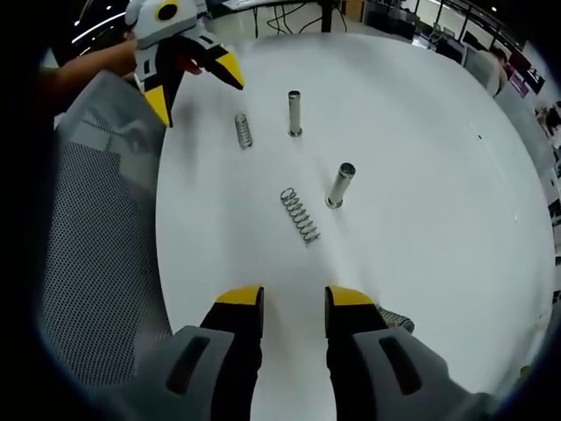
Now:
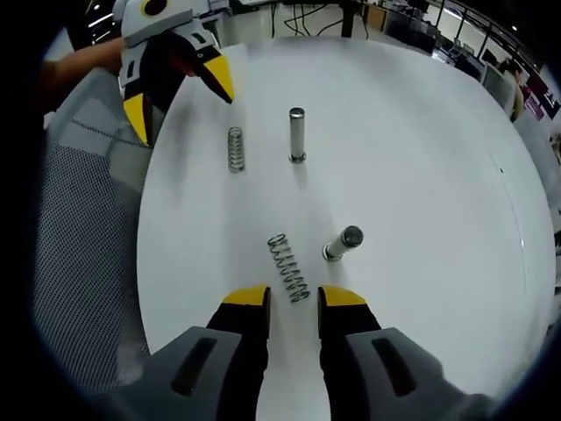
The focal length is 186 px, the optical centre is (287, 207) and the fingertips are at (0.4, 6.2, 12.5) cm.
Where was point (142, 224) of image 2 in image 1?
[159, 207]
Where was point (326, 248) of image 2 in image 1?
[328, 196]
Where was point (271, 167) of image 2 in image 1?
[274, 142]
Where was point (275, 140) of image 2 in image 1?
[275, 121]
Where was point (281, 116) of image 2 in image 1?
[278, 102]
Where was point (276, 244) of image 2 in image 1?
[287, 198]
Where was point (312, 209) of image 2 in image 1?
[312, 173]
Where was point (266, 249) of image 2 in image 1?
[279, 203]
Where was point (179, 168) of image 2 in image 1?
[192, 153]
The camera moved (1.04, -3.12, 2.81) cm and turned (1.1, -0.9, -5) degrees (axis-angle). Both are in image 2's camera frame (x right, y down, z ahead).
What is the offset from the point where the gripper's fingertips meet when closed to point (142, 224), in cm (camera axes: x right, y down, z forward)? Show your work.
In image 1: (159, 207)
Lens distortion: too large to triangulate
Depth by eye ≈ 15.7 cm
Right of the camera ≈ -15.9 cm
Down from the camera ≈ 1.9 cm
Offset = (right, down, depth) - fingertips = (-15.9, 1.9, 15.7) - (0.4, 6.2, 12.5) = (-16.3, -4.3, 3.2) cm
Would the fingertips close on that exact spot? no
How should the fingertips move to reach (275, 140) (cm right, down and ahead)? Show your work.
In image 1: (275, 121)
Lens distortion: too large to triangulate
Depth by eye ≈ 18.4 cm
Right of the camera ≈ -1.3 cm
Down from the camera ≈ -6.9 cm
Offset = (right, down, depth) - fingertips = (-1.3, -6.9, 18.4) - (0.4, 6.2, 12.5) = (-1.7, -13.1, 5.9) cm
Would the fingertips close on that exact spot? no
